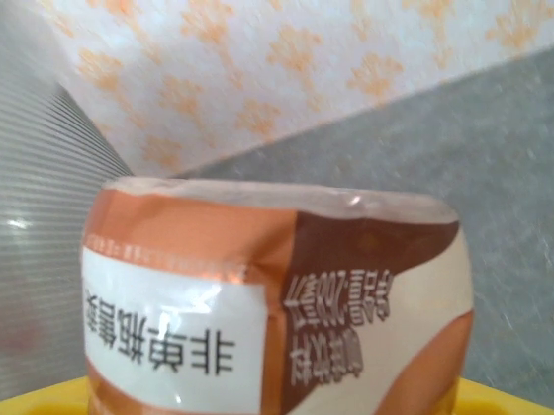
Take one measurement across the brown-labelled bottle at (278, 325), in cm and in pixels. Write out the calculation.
Physical span ≈ 5.8 cm
Edge pixels: (84, 325), (471, 325)
Span in the image = 471 − 84 = 387 px
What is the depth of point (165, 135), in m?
0.50
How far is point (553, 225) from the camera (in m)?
0.28
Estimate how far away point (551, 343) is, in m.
0.24
